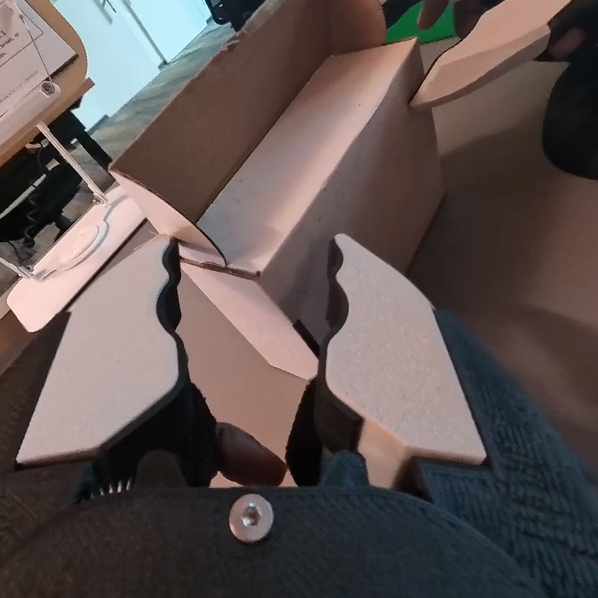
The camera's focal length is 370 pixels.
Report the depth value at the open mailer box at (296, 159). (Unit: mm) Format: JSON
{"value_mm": 156}

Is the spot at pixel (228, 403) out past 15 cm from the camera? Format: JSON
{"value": true}

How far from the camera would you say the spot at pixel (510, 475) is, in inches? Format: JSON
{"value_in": 2.6}

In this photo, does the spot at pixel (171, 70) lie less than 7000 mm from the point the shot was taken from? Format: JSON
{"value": true}

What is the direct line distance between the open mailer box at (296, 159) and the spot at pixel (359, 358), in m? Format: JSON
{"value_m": 0.106}

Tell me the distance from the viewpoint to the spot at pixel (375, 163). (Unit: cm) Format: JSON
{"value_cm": 17.1}

